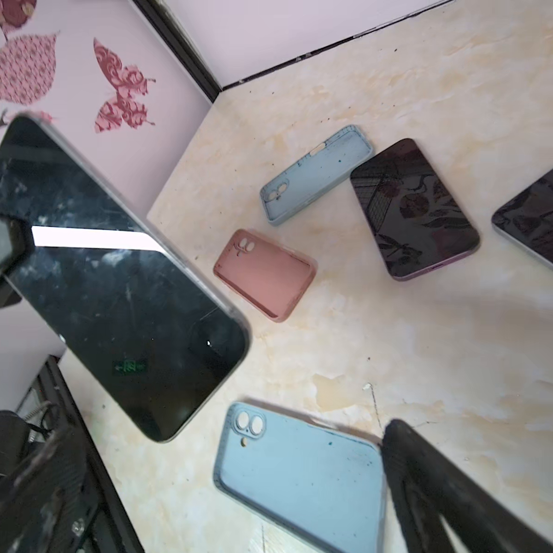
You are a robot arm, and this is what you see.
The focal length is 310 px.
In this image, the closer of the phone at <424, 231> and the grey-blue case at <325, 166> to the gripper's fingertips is the phone.
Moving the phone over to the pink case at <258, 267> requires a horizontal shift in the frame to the left.
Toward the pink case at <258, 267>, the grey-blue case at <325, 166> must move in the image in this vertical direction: down.
